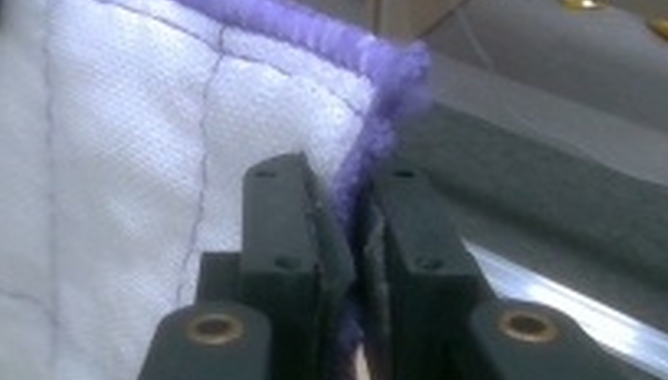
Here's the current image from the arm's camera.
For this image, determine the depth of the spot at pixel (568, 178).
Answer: Depth: 1.55 metres.
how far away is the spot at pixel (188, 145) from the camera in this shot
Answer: Estimated at 0.12 metres.
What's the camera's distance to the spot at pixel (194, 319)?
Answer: About 0.07 metres from the camera.
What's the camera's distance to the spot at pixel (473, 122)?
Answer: The depth is 1.68 metres.
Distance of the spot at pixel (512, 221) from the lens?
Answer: I'd say 1.45 metres.
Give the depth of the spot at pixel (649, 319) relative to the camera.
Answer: Depth: 1.30 metres.
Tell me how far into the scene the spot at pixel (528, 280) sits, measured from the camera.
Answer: It's roughly 1.34 metres from the lens.
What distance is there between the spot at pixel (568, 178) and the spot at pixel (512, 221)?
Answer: They're about 0.19 metres apart.
